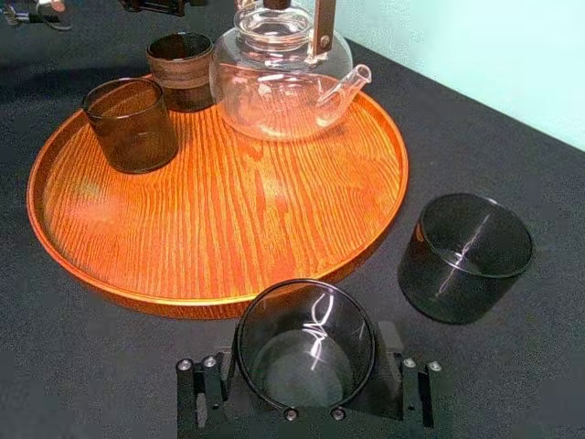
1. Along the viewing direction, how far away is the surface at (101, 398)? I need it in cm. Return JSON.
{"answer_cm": 20.3}
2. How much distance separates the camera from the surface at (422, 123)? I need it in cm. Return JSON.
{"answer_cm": 37.6}
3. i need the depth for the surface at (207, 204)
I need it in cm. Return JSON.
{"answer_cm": 30.1}
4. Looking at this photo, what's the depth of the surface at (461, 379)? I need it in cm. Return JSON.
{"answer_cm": 20.9}
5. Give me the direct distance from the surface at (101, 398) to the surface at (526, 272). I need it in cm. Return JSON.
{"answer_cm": 28.8}
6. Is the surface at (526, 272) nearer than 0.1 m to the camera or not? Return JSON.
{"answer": false}
